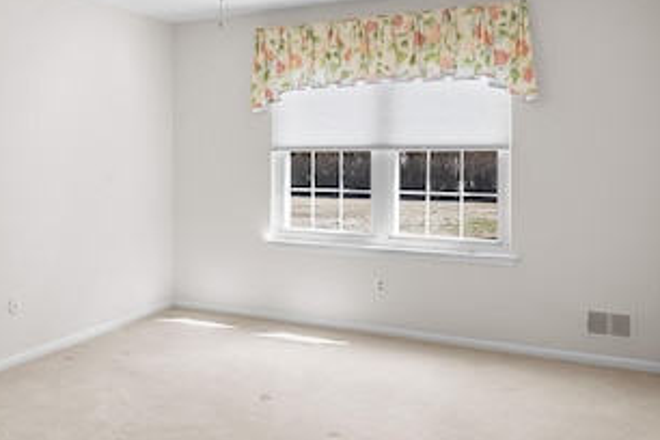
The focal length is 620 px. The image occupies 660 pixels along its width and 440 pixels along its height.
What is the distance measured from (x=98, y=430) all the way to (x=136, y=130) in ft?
8.46

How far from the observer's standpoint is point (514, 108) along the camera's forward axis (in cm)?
424

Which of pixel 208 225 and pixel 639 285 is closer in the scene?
pixel 639 285

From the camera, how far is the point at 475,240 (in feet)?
15.0

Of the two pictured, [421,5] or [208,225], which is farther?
[208,225]

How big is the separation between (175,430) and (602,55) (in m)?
3.37

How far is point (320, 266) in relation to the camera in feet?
16.3

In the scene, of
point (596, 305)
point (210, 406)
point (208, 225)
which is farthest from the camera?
point (208, 225)

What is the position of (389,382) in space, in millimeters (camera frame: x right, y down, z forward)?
(343, 943, 3844)

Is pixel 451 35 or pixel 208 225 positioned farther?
pixel 208 225

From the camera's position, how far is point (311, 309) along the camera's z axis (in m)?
5.05

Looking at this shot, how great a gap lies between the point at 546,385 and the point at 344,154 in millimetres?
2174

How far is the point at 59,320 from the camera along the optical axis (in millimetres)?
4418

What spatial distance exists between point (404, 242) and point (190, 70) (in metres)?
2.36

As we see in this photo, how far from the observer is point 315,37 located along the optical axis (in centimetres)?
468

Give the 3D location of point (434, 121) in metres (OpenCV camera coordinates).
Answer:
(0.76, -0.74, 4.52)

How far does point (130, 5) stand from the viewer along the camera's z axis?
4.62m

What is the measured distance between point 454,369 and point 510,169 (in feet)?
4.56

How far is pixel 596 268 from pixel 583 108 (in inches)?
40.8

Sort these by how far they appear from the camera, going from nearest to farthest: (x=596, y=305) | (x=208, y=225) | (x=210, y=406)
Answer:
(x=210, y=406), (x=596, y=305), (x=208, y=225)

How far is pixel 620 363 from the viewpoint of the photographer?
4148 millimetres

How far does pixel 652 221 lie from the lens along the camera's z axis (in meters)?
3.99

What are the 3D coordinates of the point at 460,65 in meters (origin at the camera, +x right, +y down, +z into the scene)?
(0.91, -1.09, 4.25)
